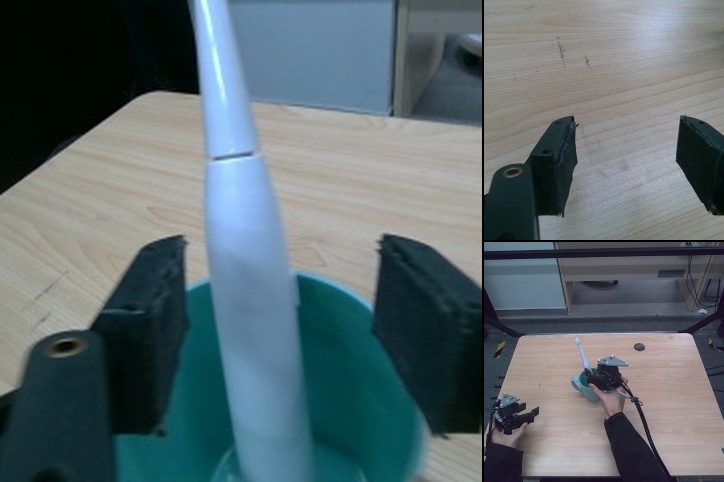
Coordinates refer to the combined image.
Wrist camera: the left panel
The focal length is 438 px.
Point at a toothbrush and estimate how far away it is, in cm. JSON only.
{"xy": [248, 272], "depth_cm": 13.1}
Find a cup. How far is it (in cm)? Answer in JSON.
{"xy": [364, 400], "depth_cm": 16.8}
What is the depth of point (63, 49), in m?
1.046
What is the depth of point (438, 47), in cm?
167.2
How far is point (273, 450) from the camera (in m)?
0.143
